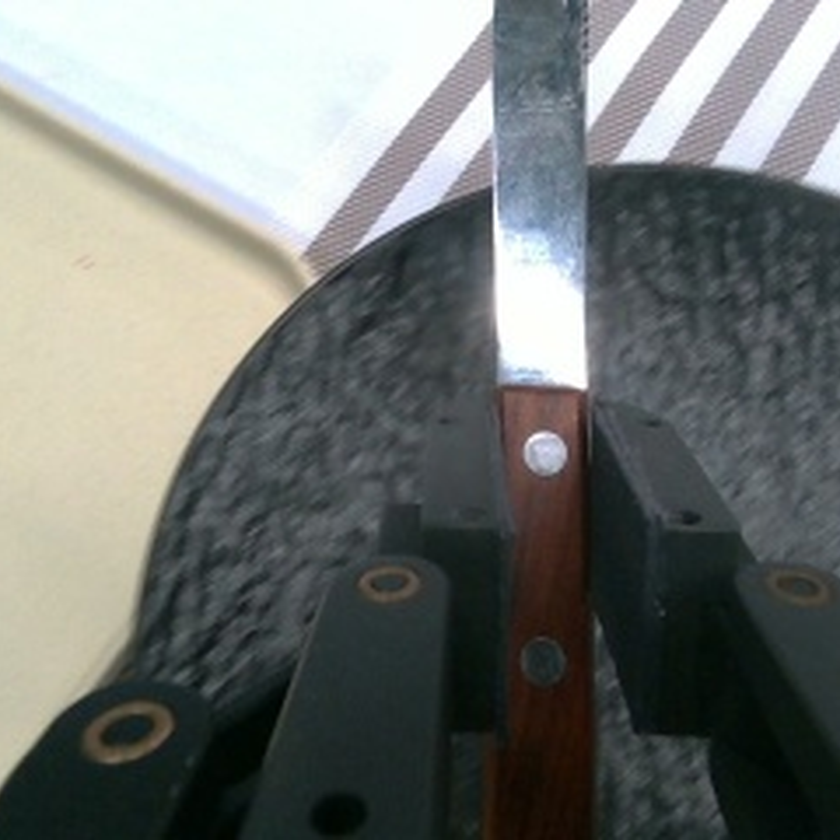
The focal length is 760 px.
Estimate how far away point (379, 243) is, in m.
0.176
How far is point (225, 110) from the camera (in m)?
0.223
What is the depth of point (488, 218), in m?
0.180
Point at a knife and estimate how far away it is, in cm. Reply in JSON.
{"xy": [540, 757], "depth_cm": 9.1}
